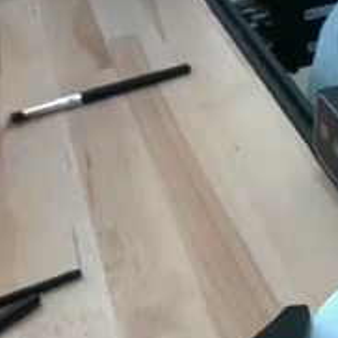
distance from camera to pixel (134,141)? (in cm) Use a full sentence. Relative to the camera, pixel (134,141) sits at a depth of 42.5 cm.
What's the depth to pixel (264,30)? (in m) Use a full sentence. From where the picture was taken, pixel (264,30) is about 0.757 m away.
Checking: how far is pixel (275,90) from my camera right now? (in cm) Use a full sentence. Seen from the camera, pixel (275,90) lies at a depth of 44.6 cm.
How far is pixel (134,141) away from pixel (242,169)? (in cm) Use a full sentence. Measured in 3D, the distance from pixel (134,141) to pixel (242,169) is 8.2 cm.
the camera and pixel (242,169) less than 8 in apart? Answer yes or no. No.
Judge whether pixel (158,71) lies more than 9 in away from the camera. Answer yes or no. Yes.
